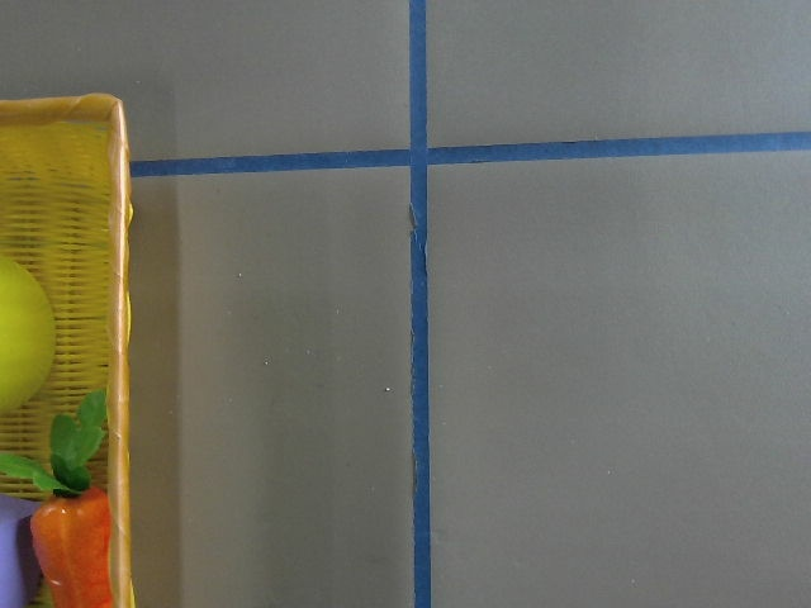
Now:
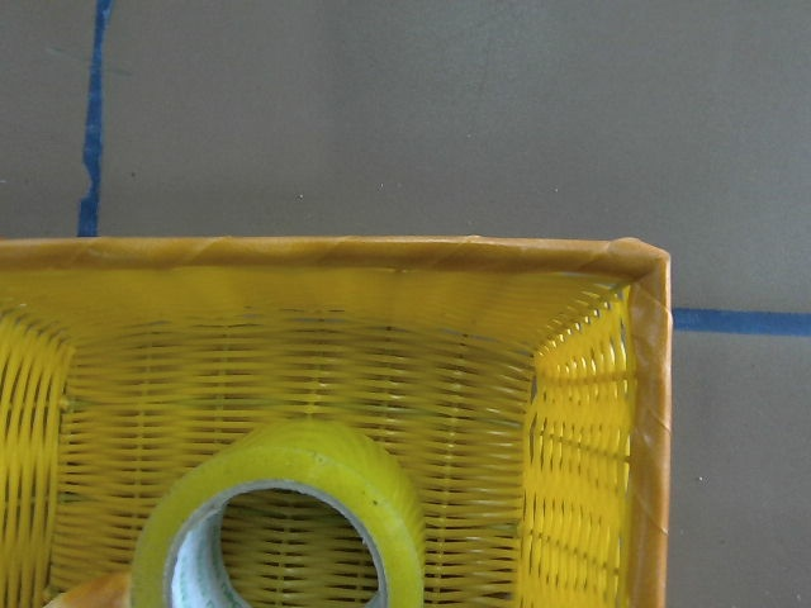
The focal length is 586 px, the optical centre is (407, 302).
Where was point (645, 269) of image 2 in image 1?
[105, 111]
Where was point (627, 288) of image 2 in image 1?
[103, 126]
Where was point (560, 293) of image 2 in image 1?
[78, 137]
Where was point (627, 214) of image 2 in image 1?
[185, 94]
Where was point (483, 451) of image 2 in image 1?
[89, 265]
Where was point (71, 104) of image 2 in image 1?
out of view
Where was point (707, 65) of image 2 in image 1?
out of view
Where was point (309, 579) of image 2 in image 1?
out of view
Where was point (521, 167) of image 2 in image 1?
[114, 68]
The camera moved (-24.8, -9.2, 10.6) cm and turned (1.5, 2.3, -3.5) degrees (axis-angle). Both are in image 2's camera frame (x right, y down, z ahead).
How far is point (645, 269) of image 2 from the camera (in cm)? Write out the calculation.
In image 1: (105, 111)
Lens distortion: small
Without the rotation = (105, 111) rotated by (-1.5, -2.3, 3.5) degrees = (89, 105)
Shift in x = 89 - 645 = -556 px
Pixels from centre = 89 - 407 = -318 px
Depth = (focal length * move right - pixels from centre * move ahead) / shift = (586 * (-24.8) - (-318) * 10.6) / (-556) = (-14532.8 - (-3370.8)) / (-556) = -11162 / (-556) = 20.1 cm
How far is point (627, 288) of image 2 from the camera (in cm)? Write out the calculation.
In image 1: (103, 126)
Lens distortion: small
Without the rotation = (103, 126) rotated by (-1.5, -2.3, 3.5) degrees = (86, 120)
Shift in x = 86 - 627 = -541 px
Pixels from centre = 86 - 407 = -321 px
Depth = (focal length * move right - pixels from centre * move ahead) / shift = (586 * (-24.8) - (-321) * 10.6) / (-541) = (-14532.8 - (-3402.6)) / (-541) = -11130.2 / (-541) = 20.6 cm
